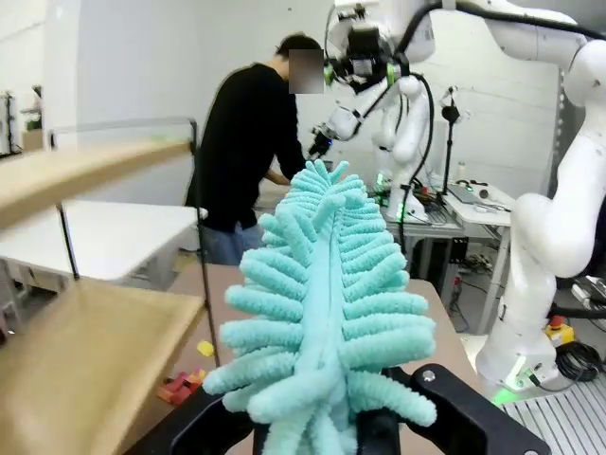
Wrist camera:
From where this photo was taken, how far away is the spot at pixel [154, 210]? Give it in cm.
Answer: 125.7
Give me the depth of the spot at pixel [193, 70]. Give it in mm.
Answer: 2608
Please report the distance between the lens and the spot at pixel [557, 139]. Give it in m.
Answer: 2.800
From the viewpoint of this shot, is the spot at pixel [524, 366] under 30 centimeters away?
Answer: No.
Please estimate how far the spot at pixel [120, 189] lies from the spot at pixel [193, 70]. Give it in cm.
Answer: 144.7
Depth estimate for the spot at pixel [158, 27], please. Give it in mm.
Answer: 1881
